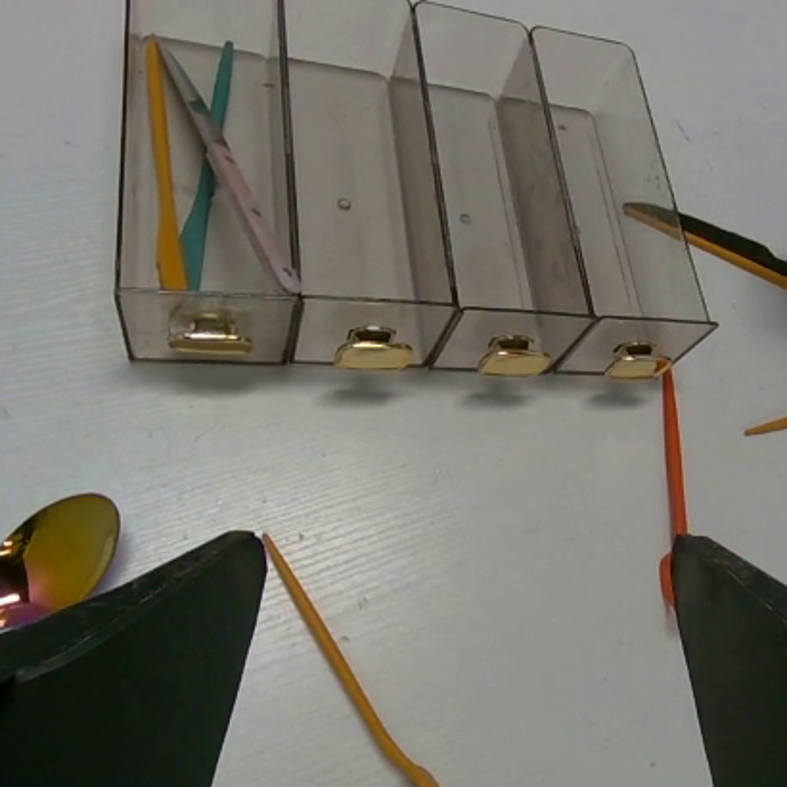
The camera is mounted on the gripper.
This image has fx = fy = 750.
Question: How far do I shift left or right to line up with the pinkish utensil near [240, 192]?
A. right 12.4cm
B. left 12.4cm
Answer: B

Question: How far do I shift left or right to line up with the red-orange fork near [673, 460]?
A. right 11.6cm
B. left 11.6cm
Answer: A

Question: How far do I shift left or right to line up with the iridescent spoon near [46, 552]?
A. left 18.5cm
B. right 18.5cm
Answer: A

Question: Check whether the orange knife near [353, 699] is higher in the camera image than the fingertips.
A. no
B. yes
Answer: A

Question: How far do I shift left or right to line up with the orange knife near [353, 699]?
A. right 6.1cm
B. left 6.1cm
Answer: B

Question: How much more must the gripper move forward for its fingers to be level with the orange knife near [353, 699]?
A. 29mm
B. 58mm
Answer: B

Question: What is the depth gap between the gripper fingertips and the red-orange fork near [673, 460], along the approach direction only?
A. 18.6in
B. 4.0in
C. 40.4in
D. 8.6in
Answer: D

